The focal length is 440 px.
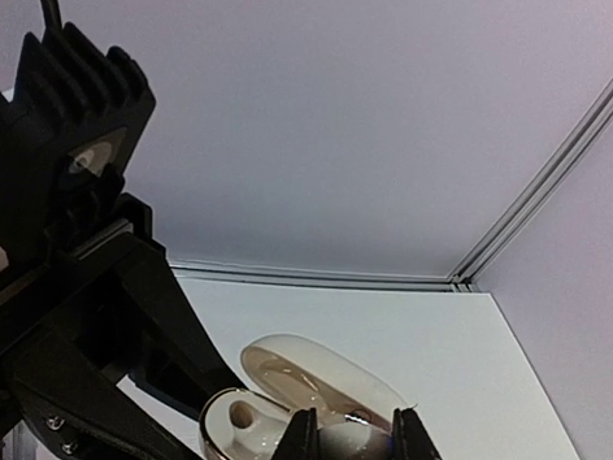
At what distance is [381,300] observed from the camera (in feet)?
2.066

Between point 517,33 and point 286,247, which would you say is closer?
point 517,33

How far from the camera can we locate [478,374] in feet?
1.946

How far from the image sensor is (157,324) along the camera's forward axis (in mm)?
129

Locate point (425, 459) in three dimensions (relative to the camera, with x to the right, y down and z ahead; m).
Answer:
(0.020, 0.042, 0.071)

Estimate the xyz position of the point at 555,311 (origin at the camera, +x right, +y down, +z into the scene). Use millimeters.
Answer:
(396, 137, 627)

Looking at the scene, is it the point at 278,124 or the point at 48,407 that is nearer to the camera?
the point at 48,407

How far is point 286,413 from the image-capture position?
0.111m

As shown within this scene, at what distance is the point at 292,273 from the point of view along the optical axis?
2.106 feet

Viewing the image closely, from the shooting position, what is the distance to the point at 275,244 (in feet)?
2.018

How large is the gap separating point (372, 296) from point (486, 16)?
40.4 cm

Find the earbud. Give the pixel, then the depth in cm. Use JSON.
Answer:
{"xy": [360, 452], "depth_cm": 8.2}

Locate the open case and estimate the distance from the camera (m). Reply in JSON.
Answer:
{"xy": [237, 442], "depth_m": 0.105}

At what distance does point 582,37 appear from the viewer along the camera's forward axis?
460 millimetres

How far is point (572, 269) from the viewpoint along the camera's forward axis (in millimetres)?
607

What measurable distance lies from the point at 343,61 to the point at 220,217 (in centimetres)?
24.5

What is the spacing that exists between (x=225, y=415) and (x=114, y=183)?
65 mm

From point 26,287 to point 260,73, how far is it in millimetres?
349

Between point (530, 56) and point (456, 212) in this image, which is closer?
point (530, 56)
